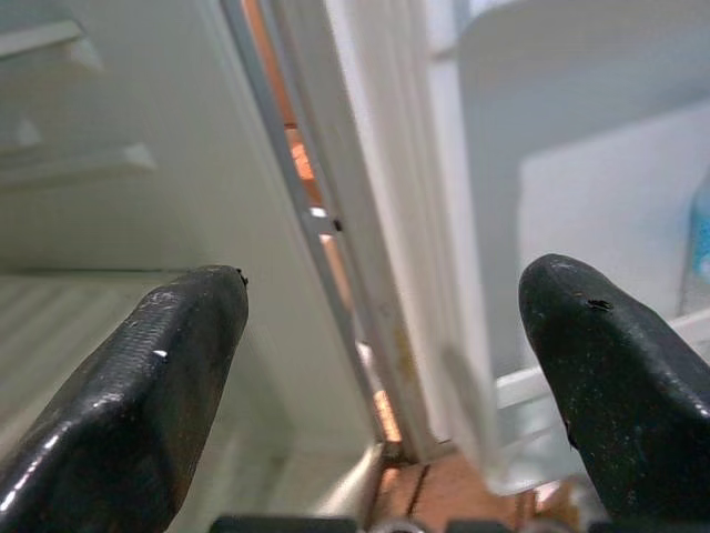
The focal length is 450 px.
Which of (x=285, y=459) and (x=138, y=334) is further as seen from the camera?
(x=285, y=459)

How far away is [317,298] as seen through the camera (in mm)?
325

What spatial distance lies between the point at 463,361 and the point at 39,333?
0.27 metres

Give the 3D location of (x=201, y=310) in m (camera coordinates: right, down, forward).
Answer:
(-0.026, 0.008, 0.076)

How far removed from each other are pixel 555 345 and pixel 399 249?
0.19m

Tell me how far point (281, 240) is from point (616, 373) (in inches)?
9.84

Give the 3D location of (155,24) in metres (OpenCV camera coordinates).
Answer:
(-0.101, -0.121, 0.226)

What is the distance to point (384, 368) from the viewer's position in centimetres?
36.1

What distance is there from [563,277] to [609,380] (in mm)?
26

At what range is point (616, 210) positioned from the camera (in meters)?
0.29

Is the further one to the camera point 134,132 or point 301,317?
point 301,317

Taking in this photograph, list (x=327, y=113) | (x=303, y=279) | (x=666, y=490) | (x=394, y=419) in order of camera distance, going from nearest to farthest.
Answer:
(x=666, y=490) < (x=327, y=113) < (x=303, y=279) < (x=394, y=419)

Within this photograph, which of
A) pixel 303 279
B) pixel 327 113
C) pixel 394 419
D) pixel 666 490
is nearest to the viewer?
pixel 666 490

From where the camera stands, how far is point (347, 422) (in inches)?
15.98

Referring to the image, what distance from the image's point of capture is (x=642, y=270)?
1.050 feet

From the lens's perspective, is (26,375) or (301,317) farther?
(301,317)

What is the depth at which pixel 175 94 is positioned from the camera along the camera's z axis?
248 mm

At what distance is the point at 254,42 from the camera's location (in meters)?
0.23

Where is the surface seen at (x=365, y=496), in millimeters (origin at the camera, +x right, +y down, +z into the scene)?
(7, 210, 410)

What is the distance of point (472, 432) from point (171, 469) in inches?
10.52

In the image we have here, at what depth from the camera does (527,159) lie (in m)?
0.27

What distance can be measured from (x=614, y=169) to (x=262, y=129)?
0.21 meters

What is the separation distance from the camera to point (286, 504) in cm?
40.8
